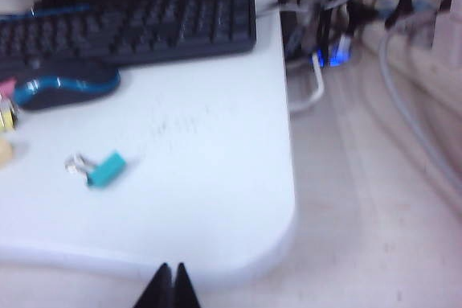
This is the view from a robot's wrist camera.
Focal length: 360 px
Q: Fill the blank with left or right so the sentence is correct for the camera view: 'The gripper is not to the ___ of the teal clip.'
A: left
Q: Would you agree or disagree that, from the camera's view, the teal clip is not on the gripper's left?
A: disagree
